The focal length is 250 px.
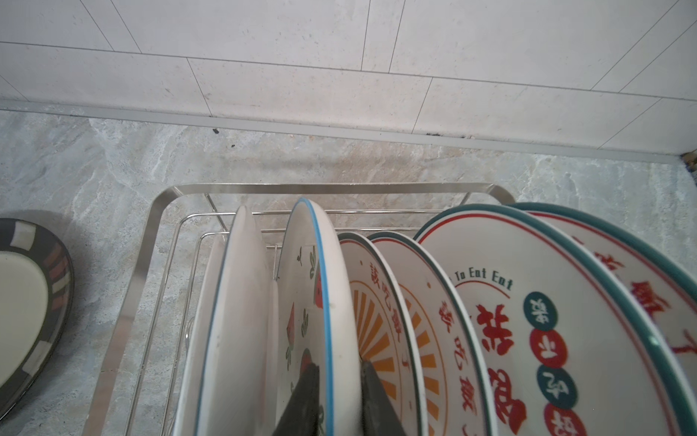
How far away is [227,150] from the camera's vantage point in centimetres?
36.1

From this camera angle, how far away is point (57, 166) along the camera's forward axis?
32.6 centimetres

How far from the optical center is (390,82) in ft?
1.203

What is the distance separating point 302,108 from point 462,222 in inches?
12.41

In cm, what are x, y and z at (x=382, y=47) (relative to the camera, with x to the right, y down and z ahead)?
(4.0, -19.7, 32.9)

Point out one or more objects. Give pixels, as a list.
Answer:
- dish rack (336, 189)
- brown-rimmed plate (19, 302)
- blue-rimmed plate (301, 271)

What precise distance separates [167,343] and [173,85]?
34.1cm

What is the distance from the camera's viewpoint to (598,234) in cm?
13.1

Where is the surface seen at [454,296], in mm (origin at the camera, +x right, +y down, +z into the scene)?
(48, 34, 116)

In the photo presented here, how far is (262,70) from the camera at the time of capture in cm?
35.2

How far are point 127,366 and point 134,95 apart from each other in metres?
0.371

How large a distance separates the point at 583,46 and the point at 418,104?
18.4 cm

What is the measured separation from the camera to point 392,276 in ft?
0.401

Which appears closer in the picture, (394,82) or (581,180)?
(394,82)

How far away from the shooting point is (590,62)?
34.1 centimetres

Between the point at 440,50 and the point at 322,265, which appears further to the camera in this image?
the point at 440,50

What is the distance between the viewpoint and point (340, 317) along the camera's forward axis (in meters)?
0.081

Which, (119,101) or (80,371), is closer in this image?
(80,371)
